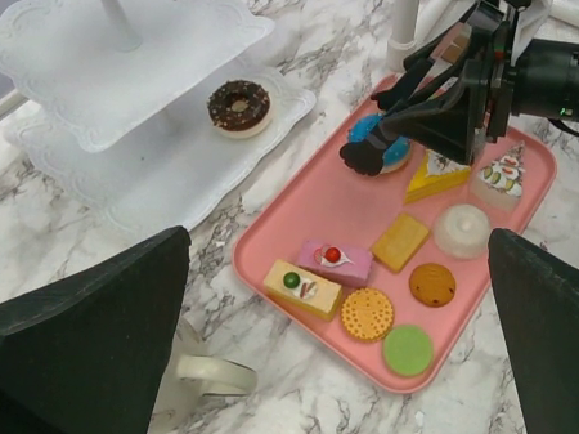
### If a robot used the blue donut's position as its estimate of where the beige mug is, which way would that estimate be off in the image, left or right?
right

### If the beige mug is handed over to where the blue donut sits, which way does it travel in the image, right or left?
right

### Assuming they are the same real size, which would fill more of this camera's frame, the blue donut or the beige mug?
the beige mug

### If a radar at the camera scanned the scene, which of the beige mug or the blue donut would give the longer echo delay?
the blue donut

